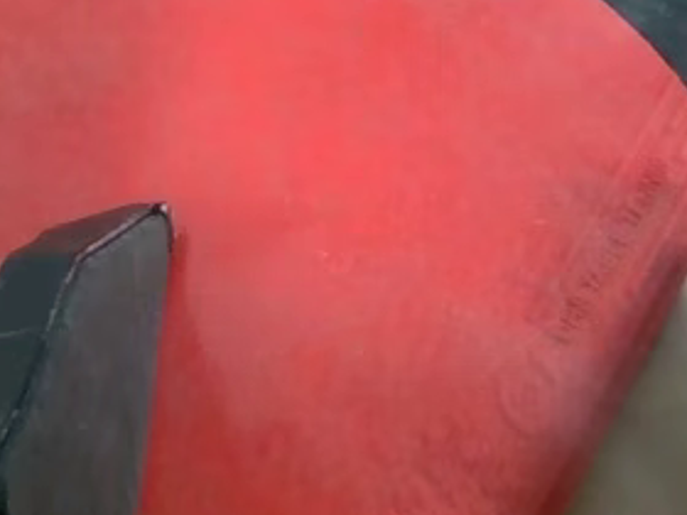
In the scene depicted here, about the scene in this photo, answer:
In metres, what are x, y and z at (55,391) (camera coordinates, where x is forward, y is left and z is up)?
(0.071, 0.021, -0.009)

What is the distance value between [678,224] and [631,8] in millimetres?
28

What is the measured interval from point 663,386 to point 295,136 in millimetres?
51

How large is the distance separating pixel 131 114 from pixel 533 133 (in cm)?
4.9

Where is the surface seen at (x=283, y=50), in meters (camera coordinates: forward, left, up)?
(0.120, 0.008, 0.026)

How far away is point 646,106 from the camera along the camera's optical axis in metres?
0.12

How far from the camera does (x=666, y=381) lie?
10.6 centimetres

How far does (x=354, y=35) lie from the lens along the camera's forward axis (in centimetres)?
12.0

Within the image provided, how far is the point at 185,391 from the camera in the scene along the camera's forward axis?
0.10 m

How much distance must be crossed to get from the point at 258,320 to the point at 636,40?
57 millimetres

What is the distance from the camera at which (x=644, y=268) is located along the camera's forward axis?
11.0 centimetres

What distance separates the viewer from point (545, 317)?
0.356 feet

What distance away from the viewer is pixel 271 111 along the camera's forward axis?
4.62 inches

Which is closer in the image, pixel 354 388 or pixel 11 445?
pixel 11 445

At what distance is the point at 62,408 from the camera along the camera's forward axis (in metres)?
0.07

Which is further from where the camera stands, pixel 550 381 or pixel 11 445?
pixel 550 381

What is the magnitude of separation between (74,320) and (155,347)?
2.8 centimetres

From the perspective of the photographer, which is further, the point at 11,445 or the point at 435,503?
the point at 435,503

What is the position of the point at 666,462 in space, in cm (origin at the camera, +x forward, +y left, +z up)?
(10.3, -3.4, -2.1)

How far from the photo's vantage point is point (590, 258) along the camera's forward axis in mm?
110

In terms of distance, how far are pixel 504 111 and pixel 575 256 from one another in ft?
0.07
